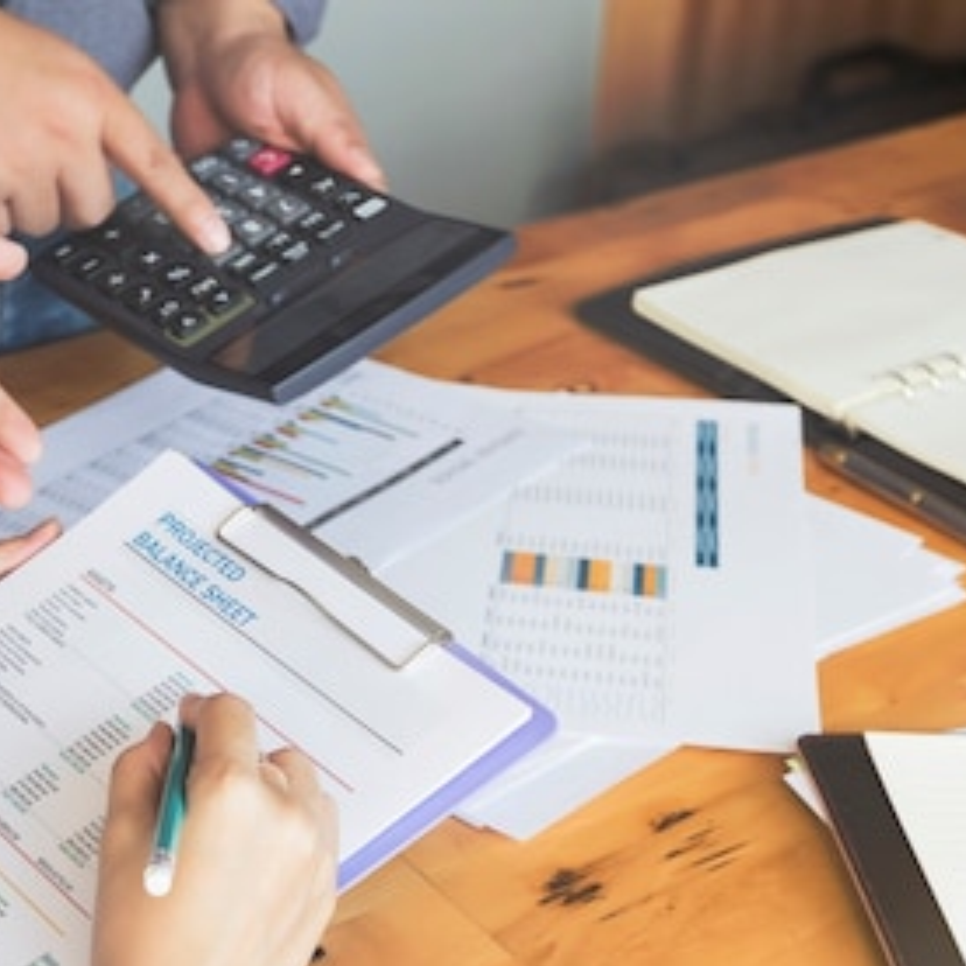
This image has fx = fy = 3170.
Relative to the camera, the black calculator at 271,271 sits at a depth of 124.1 centimetres.
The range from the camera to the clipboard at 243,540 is 108.7 centimetres.
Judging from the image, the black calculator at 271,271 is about 18.4 centimetres long.
